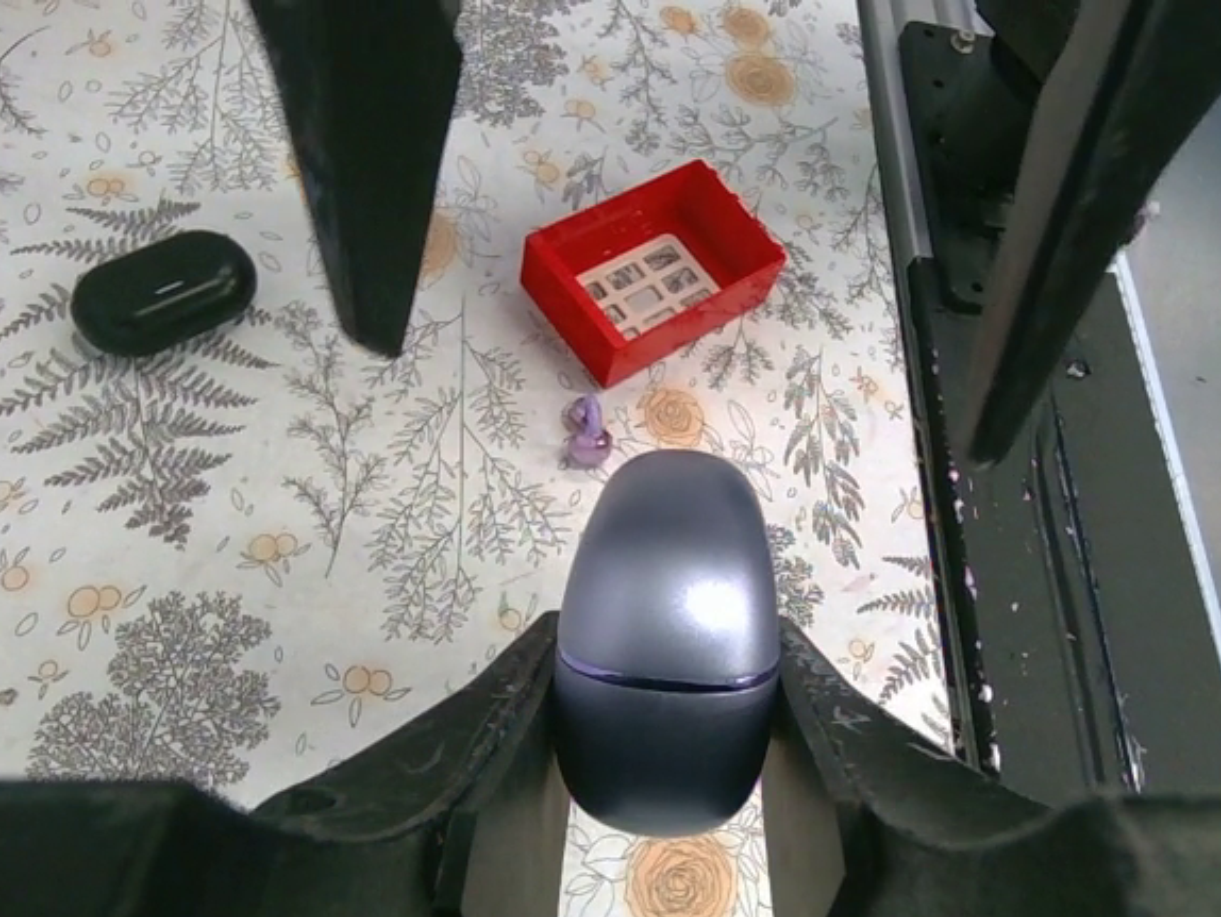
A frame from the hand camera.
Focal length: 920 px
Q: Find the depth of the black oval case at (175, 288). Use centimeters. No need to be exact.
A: Measured from the camera, the black oval case at (175, 288) is 34 cm away.
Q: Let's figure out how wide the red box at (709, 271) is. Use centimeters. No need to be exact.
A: The red box at (709, 271) has a width of 7 cm.
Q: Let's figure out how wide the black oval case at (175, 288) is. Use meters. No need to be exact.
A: The black oval case at (175, 288) is roughly 0.04 m across.
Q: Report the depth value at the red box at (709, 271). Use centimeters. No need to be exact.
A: Relative to the camera, the red box at (709, 271) sits at a depth of 43 cm.
